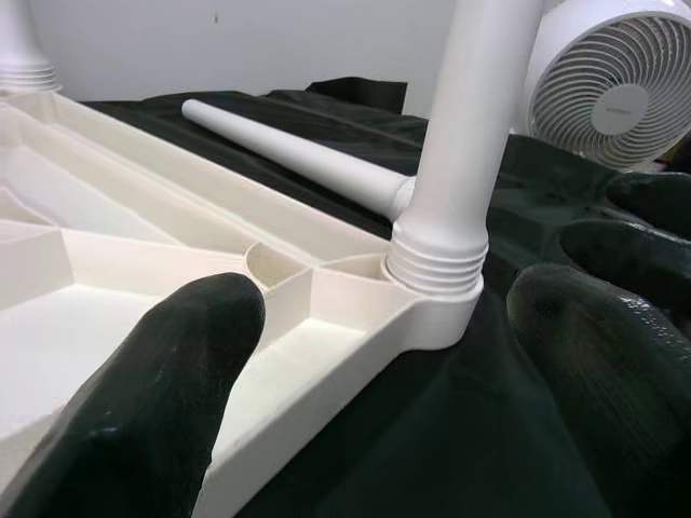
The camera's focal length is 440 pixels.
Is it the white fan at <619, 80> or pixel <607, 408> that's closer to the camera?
pixel <607, 408>

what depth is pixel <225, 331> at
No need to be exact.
approx. 82 millimeters

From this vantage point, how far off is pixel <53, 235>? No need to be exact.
approx. 228 millimeters

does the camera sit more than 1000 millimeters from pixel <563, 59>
no

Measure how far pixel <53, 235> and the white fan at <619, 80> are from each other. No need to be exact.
approx. 694 millimeters

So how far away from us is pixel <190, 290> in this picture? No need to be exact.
approx. 84 millimeters

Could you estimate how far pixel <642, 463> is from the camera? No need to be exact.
approx. 62 millimeters

